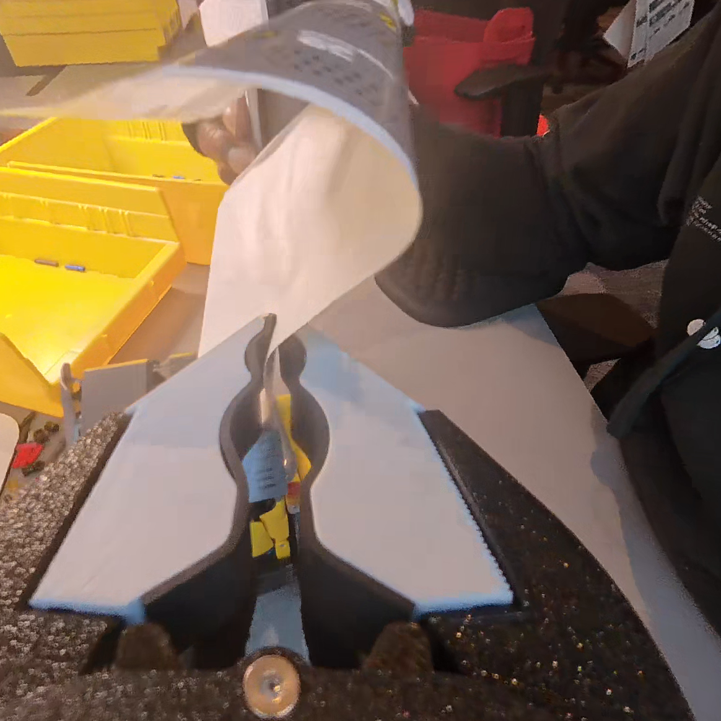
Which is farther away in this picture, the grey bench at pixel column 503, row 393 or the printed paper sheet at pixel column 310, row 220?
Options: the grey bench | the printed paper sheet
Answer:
the grey bench
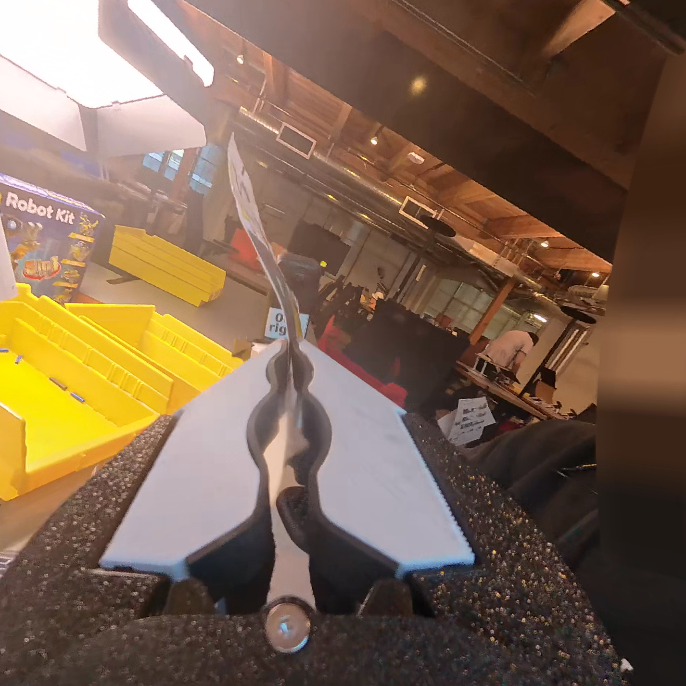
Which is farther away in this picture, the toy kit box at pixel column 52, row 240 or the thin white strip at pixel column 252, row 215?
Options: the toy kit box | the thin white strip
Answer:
the toy kit box
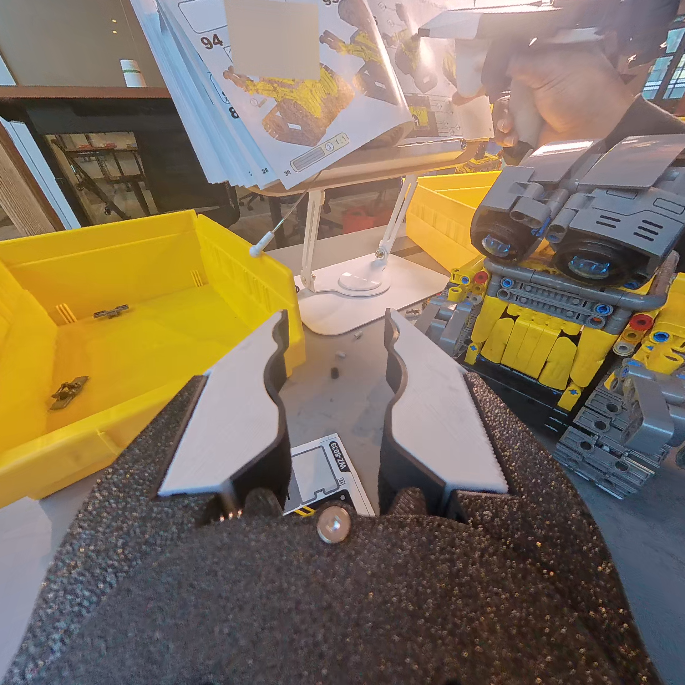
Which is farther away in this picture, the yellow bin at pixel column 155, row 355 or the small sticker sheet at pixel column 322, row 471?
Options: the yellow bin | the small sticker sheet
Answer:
the yellow bin
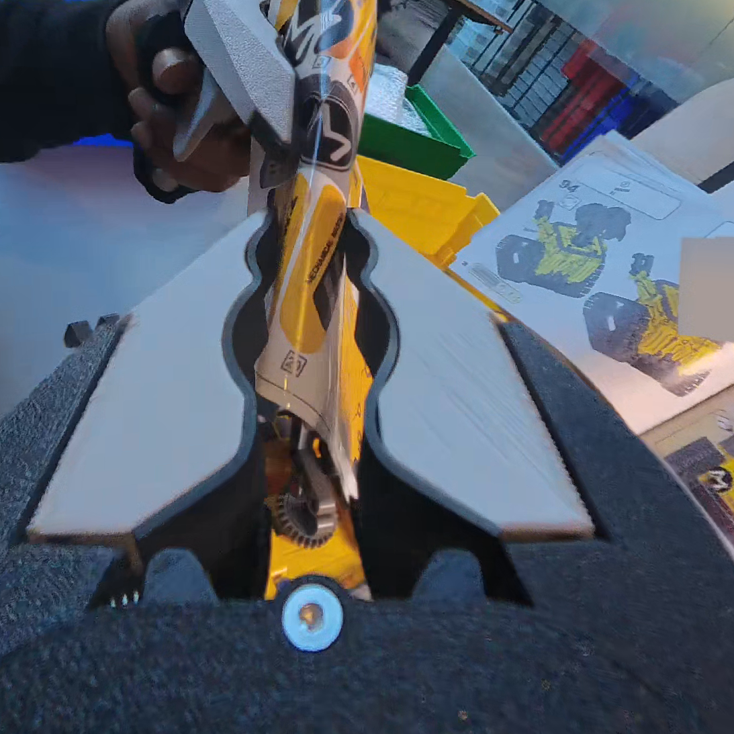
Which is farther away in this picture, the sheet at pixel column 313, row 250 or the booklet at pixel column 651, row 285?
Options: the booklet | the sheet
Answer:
the booklet
